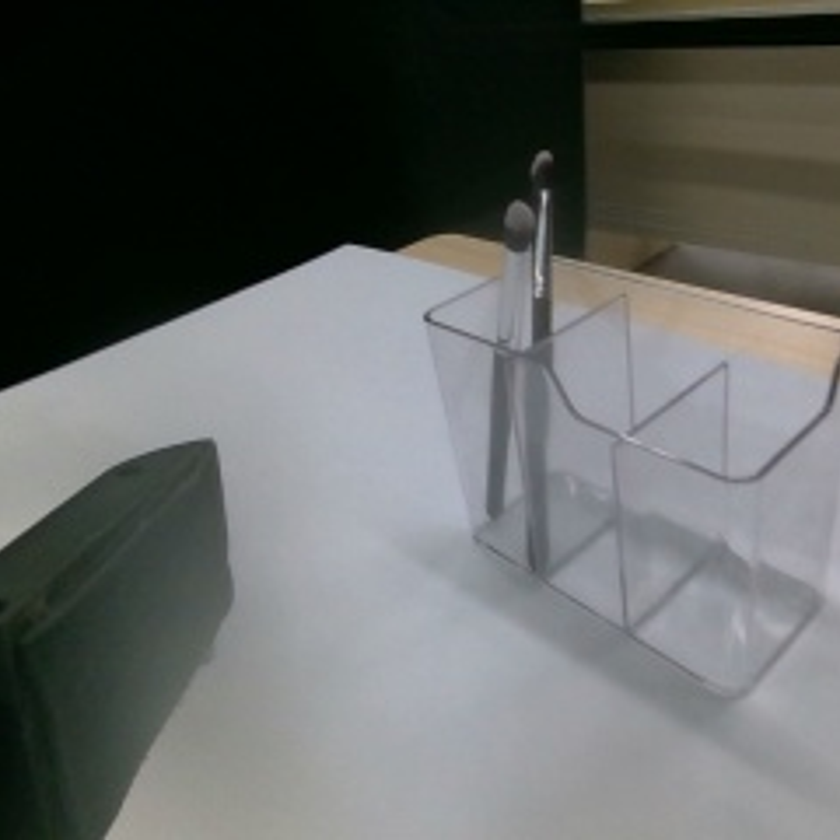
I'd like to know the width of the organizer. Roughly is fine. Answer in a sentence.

From the image, the width of the organizer is estimated at 0.13 metres.

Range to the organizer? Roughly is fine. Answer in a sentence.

The depth of the organizer is 0.23 metres.

